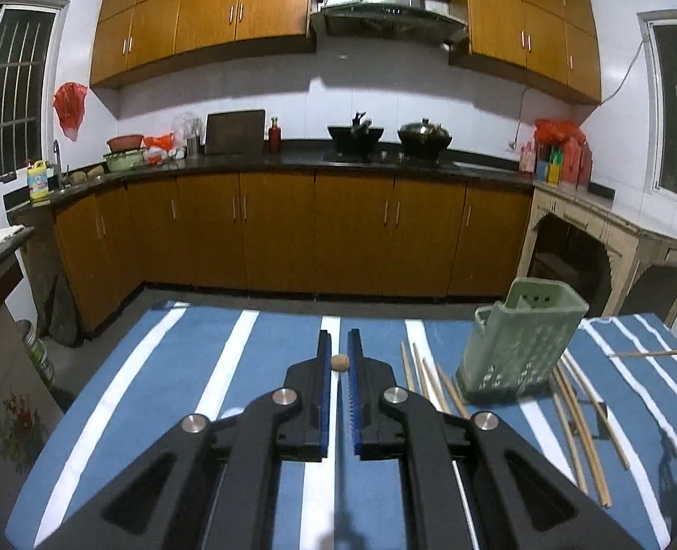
Query: In three-dimensional space, how far apart are the green perforated holder located at (515,347) and the surface at (331,272)? Give it in feet. If something is missing from the image, reply "not visible".
Result: 4.3 feet
Query: how far away is the surface at (432,385) from the camera in this shot
Give it in feet.
Result: 1.1 feet
Query: Can the camera see the striped cloth right now? True or false?
Result: true
